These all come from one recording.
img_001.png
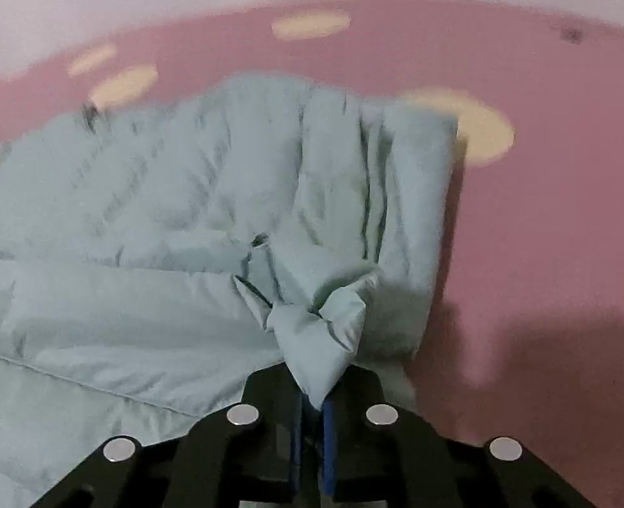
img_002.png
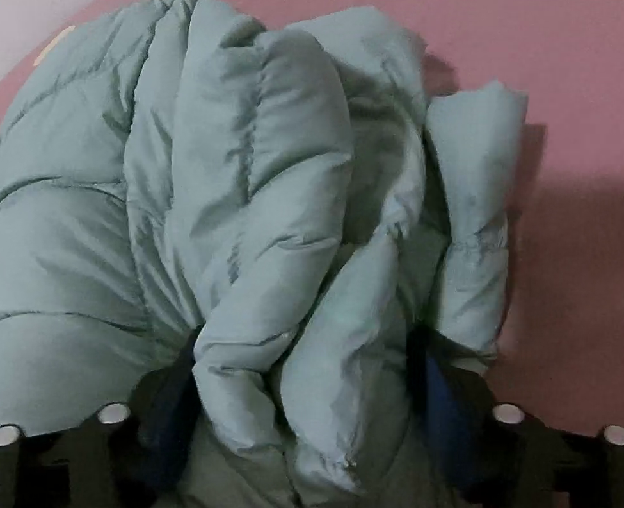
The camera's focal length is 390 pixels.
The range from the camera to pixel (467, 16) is 17.2 cm.
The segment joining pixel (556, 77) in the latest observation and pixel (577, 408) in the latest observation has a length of 13.5 cm.
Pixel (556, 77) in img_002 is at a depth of 13.7 cm.
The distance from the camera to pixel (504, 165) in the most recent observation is 10.3 cm.
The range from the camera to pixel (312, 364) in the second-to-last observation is 10.0 cm.
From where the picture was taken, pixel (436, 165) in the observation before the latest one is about 21.3 cm away.
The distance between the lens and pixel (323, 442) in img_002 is 7.8 cm.
